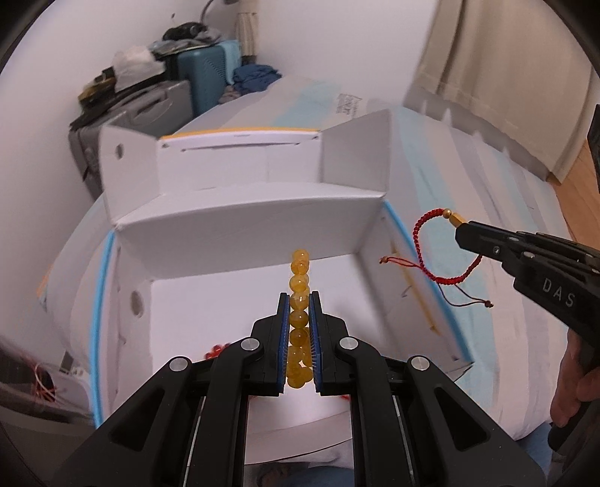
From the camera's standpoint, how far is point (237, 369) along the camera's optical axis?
0.205 ft

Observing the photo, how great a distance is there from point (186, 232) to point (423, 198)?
1.747ft

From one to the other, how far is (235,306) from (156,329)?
11.6 cm

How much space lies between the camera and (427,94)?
872 mm

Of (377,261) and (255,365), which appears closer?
(255,365)

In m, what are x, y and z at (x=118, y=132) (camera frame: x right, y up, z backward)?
(-0.231, 0.146, -0.201)

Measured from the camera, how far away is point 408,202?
0.488 m

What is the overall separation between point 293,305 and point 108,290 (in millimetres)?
191

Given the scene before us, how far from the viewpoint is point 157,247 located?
0.243 metres

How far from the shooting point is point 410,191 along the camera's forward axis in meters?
0.523

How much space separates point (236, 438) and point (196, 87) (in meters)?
1.004

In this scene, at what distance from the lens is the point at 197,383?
6.0cm

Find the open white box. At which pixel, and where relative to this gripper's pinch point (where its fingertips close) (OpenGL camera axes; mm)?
(243, 216), offset (-60, 67, -119)

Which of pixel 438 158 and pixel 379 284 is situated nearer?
pixel 379 284

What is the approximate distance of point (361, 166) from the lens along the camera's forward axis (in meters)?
0.328

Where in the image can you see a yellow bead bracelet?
(298, 288)

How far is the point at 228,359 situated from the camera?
0.218 ft

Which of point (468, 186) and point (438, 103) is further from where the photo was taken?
point (438, 103)

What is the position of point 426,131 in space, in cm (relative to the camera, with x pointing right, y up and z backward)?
(57.4, 51.2, -82.1)

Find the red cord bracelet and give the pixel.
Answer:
(431, 248)
